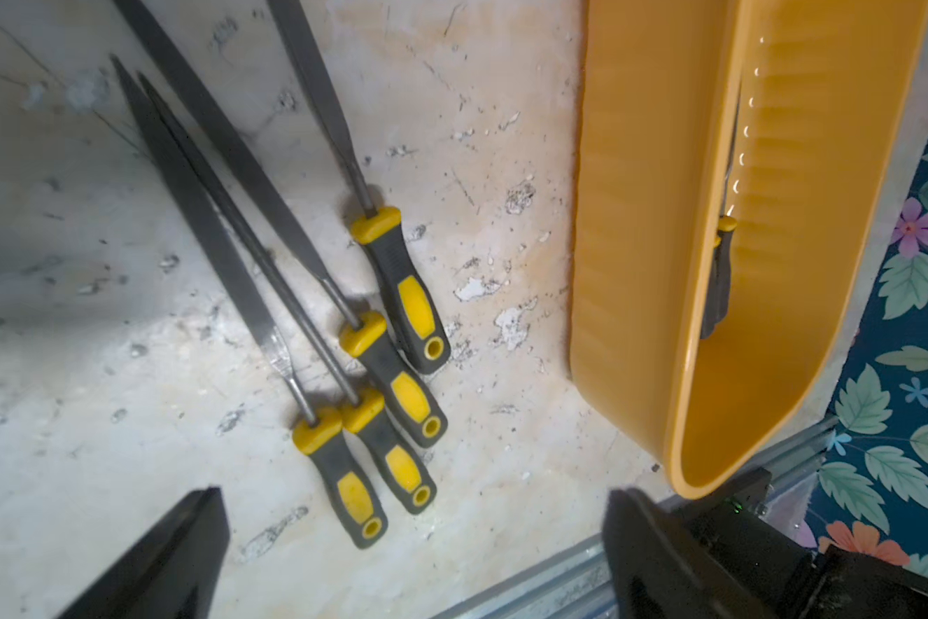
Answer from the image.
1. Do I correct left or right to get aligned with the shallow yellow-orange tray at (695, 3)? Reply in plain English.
Right, that's it.
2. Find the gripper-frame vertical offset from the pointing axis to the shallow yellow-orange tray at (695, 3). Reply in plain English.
The gripper's vertical error to the shallow yellow-orange tray at (695, 3), expressed in its own frame, is 85 mm up.
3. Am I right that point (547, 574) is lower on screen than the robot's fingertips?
Yes.
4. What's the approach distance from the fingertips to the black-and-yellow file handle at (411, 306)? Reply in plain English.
About 71 mm, forward only.
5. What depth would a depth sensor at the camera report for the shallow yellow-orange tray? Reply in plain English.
It's 147 mm away.
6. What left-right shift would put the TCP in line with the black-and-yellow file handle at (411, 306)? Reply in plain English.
6 mm to the left to line up with the black-and-yellow file handle at (411, 306).
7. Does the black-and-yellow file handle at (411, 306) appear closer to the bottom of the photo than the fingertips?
No.
